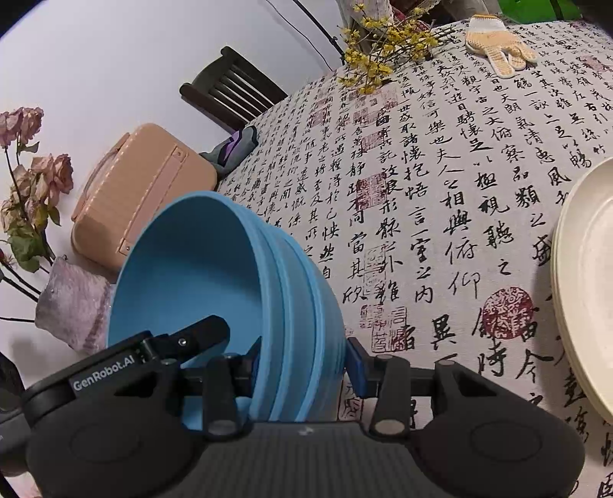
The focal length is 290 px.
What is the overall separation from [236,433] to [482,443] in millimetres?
55

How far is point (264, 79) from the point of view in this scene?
3.505 feet

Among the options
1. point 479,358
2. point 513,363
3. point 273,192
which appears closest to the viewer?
point 513,363

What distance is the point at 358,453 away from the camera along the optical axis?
0.162 ft

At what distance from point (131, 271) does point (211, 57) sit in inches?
48.31

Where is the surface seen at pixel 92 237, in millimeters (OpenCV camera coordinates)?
(-419, -76, 436)

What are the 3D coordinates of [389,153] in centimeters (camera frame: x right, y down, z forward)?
(11.1, -16.6, 35.1)

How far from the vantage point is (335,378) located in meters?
0.121

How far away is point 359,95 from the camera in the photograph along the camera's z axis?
0.477 m

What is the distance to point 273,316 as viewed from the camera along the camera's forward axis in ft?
0.322

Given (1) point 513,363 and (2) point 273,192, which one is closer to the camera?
(1) point 513,363

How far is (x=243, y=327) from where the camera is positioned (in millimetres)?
190

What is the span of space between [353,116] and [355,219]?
0.808 feet

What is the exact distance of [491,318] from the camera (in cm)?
19.5

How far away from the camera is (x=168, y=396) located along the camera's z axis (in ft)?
0.227

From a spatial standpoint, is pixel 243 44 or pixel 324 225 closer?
pixel 324 225

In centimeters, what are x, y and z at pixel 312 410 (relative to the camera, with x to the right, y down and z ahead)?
(0.2, 5.3, 10.4)

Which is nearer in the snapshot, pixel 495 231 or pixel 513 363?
pixel 513 363

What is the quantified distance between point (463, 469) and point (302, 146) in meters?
0.550

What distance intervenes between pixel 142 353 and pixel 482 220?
295mm

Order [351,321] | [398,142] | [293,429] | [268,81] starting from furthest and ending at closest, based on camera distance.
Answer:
[268,81], [398,142], [351,321], [293,429]

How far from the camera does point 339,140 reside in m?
0.439

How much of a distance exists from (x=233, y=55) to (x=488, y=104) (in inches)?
45.83
